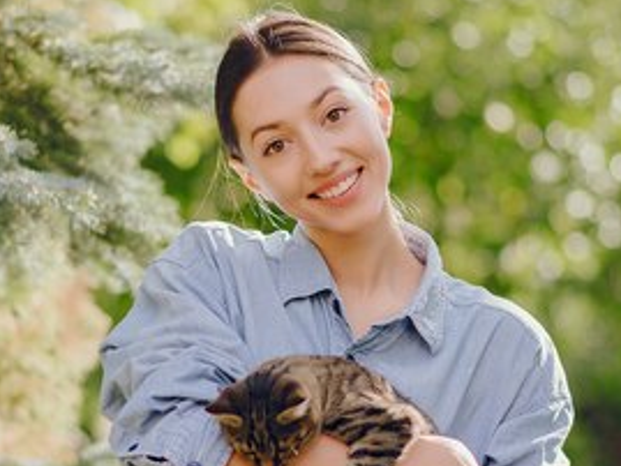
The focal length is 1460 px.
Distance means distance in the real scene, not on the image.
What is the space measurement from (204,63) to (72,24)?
0.97 feet

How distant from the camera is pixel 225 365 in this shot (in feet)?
7.15

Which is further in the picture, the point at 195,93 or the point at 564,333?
the point at 564,333

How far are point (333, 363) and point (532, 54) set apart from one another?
14.6 feet

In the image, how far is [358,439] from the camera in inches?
81.8

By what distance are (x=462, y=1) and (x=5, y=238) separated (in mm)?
3982

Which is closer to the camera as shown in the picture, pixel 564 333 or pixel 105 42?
pixel 105 42

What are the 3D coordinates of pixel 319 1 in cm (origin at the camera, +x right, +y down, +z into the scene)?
(4, -101, 641)

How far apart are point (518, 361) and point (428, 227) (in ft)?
13.7

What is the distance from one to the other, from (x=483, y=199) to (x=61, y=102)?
12.0ft

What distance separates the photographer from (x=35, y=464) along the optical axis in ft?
10.4

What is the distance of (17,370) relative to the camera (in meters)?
3.48

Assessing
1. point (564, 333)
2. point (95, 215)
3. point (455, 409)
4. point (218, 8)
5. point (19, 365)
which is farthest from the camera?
point (564, 333)

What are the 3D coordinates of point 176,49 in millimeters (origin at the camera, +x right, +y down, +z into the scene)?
(-298, -408, 3268)

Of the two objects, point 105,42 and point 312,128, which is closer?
point 312,128

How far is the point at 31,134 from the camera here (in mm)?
3051

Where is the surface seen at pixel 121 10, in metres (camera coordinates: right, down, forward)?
(-0.56, -0.66, 4.35)

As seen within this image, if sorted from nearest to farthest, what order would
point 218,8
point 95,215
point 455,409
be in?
point 455,409
point 95,215
point 218,8

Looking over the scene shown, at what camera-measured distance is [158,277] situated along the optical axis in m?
2.23

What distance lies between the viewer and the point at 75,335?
368 centimetres

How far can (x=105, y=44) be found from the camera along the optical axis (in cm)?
315

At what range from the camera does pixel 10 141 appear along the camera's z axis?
273 centimetres

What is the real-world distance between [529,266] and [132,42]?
380 centimetres
